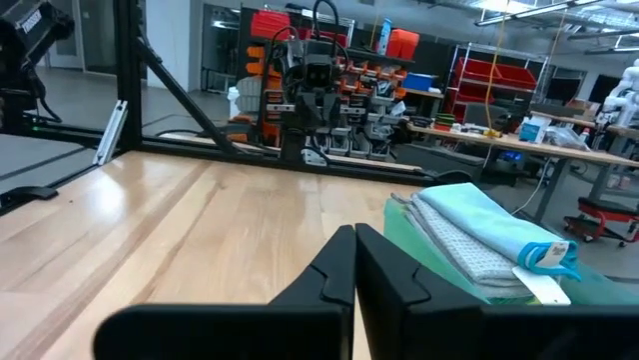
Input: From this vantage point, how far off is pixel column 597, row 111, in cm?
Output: 310.0
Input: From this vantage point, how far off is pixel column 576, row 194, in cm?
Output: 318.5
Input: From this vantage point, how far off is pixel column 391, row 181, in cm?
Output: 78.2
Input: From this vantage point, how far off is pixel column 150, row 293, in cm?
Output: 32.3
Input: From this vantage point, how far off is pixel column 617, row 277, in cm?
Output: 214.8
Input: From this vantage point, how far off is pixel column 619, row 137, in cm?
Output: 284.4
